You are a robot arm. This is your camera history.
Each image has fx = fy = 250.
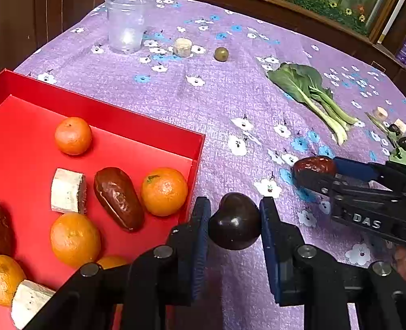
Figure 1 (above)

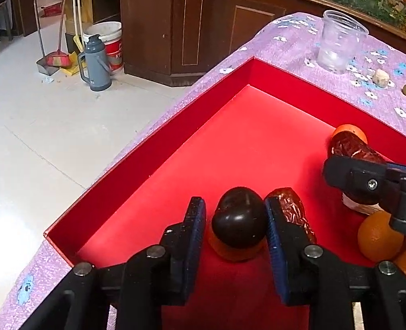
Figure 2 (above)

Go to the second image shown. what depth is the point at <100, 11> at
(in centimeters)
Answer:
154.8 cm.
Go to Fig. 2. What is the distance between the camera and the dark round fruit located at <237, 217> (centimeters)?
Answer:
10.5 cm.
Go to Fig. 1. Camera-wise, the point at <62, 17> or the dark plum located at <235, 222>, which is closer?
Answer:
The dark plum located at <235, 222>.
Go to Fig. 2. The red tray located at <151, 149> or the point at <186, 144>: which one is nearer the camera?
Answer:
The red tray located at <151, 149>.
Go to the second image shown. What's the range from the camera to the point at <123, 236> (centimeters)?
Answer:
13.7 cm.
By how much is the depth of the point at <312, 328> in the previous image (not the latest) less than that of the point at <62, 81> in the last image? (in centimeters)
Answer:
154.3 cm.
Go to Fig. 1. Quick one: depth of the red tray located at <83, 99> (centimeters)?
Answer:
20.0 cm.
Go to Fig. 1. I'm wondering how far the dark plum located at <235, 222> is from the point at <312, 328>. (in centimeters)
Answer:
6.2 cm.
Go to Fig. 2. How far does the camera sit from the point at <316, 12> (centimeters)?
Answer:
97.3 cm.
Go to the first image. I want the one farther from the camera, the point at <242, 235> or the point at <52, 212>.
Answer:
The point at <52, 212>.
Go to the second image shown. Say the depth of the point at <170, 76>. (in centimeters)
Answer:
150.2 cm.
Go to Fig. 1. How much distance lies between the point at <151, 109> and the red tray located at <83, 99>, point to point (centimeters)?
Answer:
8.3 cm.
